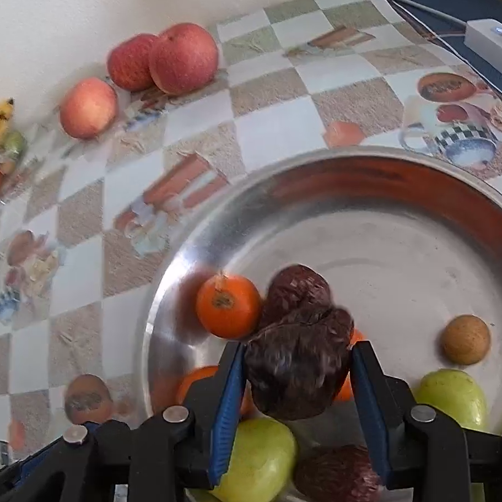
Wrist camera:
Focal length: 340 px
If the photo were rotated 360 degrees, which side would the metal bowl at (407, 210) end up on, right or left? Right
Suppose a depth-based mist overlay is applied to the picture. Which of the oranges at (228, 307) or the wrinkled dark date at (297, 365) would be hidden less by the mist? The wrinkled dark date
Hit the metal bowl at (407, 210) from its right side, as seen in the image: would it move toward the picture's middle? Yes
